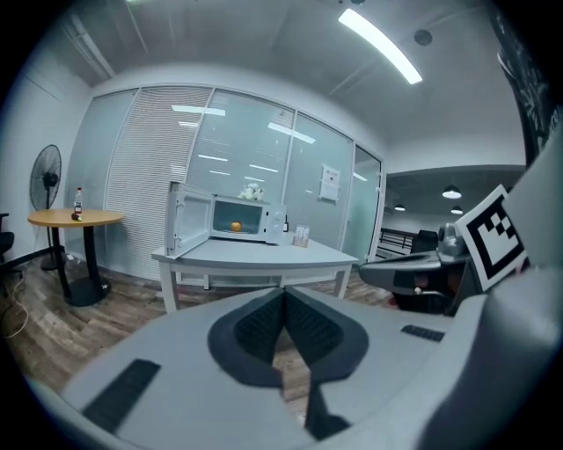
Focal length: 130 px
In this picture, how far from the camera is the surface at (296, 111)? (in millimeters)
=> approx. 1452 millimeters
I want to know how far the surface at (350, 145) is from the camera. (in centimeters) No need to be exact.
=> approx. 186 centimeters
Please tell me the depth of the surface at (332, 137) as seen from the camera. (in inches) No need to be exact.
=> approx. 67 inches
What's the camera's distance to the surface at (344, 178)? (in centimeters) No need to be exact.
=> approx. 186 centimeters
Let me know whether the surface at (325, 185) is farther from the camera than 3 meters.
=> no
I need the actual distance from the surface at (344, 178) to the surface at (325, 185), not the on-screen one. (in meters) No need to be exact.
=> approx. 0.40 meters
